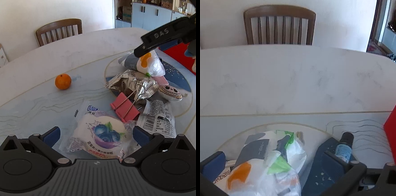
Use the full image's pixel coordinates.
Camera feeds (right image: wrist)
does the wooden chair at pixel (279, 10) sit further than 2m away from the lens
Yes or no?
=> No
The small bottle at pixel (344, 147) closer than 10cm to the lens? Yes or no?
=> No
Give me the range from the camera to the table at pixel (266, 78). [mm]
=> Approx. 378mm
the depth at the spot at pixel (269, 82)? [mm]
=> Approx. 367mm
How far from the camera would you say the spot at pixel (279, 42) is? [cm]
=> Approx. 111.7cm
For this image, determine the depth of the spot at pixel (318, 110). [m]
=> Approx. 0.316m
